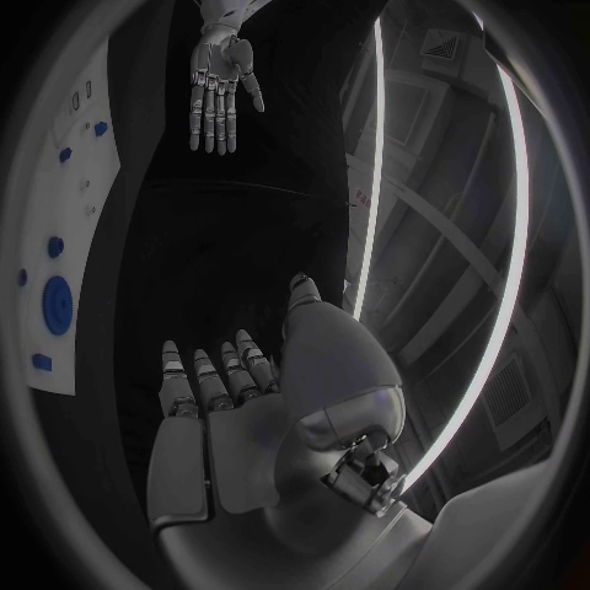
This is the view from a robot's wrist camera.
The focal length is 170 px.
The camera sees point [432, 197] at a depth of 1.41 metres.
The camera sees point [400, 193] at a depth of 1.64 metres.
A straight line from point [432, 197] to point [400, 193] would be 0.41 metres long.
